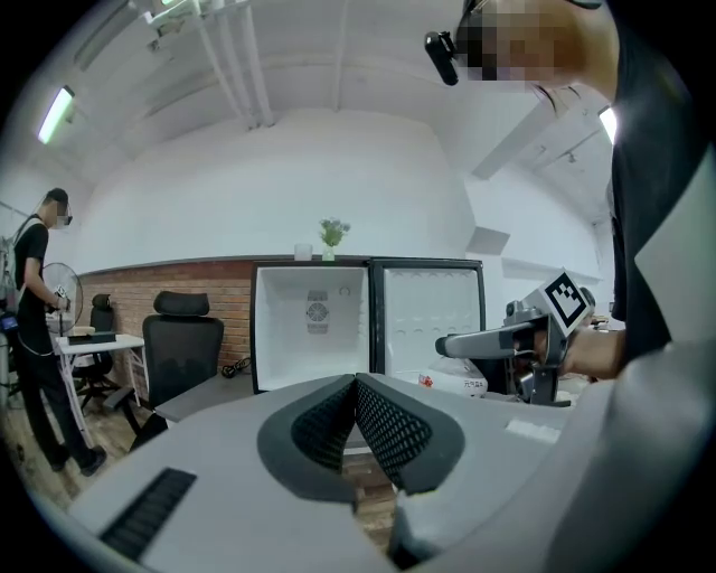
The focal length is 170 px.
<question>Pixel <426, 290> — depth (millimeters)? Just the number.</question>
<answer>538</answer>
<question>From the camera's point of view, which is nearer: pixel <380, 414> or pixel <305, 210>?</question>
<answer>pixel <380, 414></answer>
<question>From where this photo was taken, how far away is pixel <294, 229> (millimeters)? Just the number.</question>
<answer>1093</answer>
